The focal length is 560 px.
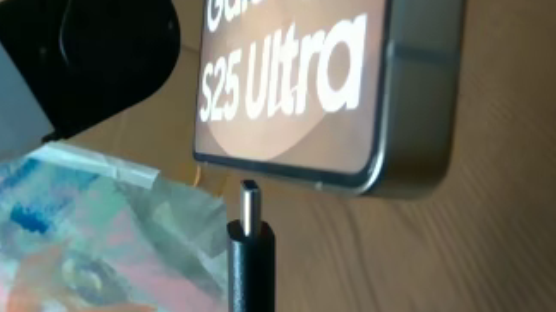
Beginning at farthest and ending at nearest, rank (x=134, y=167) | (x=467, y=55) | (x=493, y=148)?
1. (x=134, y=167)
2. (x=467, y=55)
3. (x=493, y=148)

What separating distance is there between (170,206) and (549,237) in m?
0.68

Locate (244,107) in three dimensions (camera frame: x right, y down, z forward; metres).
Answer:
(-0.006, -0.008, 0.093)

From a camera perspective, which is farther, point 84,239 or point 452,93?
point 84,239

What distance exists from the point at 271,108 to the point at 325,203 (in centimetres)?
48.3

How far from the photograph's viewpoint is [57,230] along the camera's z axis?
0.90 m

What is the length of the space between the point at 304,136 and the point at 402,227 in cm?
37.9

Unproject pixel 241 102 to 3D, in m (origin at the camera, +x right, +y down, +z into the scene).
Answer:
(-0.006, -0.009, 0.094)

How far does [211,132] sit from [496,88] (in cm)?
31.9

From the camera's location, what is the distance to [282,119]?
0.252 ft

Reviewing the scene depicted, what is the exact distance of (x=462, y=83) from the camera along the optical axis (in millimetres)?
421

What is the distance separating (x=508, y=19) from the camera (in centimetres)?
39.6

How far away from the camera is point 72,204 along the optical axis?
874 mm

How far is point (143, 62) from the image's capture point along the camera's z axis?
0.21 meters

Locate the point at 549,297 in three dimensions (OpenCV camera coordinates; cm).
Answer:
(14.2, 7.5, 30.0)

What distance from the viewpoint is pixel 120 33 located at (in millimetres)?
206

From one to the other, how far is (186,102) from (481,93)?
492mm

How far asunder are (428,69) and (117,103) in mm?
184

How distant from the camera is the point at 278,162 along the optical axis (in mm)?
76

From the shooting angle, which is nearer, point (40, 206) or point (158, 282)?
point (40, 206)

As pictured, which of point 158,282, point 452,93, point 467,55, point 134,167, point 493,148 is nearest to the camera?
point 452,93

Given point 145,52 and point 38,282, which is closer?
point 145,52

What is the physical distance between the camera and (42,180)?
0.84m
